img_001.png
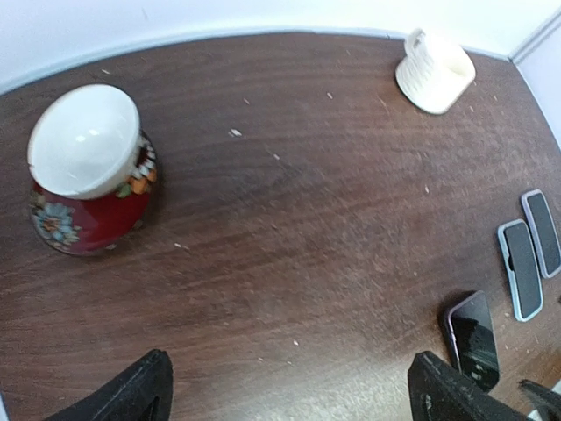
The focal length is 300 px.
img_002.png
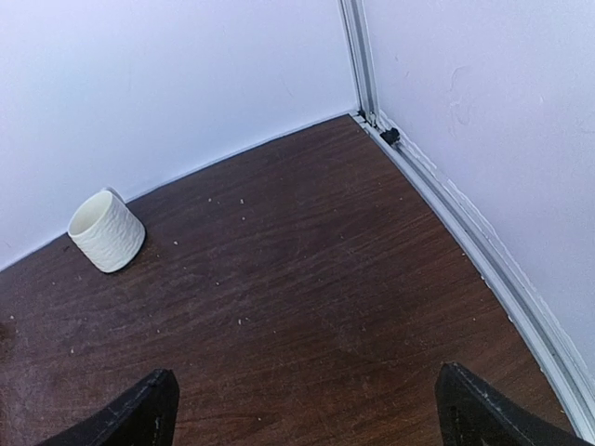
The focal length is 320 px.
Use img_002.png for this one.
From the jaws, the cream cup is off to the left as seen in the photo.
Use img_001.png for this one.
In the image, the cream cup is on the right.
